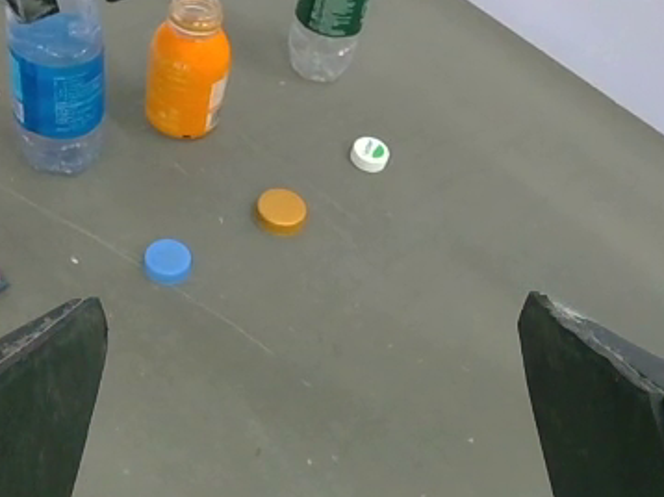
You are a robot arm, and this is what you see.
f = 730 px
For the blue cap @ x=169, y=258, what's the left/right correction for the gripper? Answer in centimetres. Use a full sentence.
The lateral offset of the blue cap @ x=169, y=258 from the gripper fingertips is 9.8 cm left.
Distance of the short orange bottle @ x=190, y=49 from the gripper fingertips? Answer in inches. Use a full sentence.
From the end effector fingertips to the short orange bottle @ x=190, y=49 it is 17.0 in.
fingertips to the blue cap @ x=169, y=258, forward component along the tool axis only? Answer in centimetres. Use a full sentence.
The approach-axis offset between the TCP and the blue cap @ x=169, y=258 is 22.7 cm.
